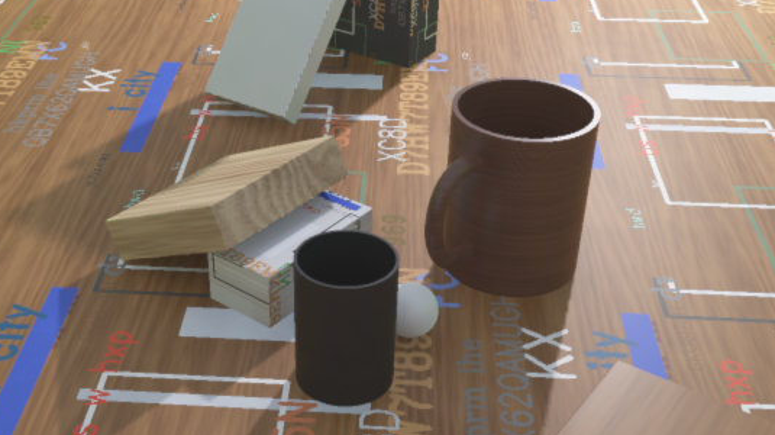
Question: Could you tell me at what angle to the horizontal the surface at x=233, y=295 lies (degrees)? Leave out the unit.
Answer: 90

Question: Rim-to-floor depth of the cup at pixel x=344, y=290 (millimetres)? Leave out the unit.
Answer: 67

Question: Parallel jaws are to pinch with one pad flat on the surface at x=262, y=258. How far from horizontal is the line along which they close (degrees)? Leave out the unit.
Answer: 90

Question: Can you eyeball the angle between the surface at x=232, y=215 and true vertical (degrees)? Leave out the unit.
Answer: 26

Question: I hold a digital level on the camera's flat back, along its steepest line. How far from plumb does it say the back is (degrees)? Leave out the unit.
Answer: 32

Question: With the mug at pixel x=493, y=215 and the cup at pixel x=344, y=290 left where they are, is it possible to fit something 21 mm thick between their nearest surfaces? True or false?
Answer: True.

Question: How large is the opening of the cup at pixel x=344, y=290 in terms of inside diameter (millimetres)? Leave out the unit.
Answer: 47

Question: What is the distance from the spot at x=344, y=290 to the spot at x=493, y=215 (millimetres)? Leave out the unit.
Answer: 128

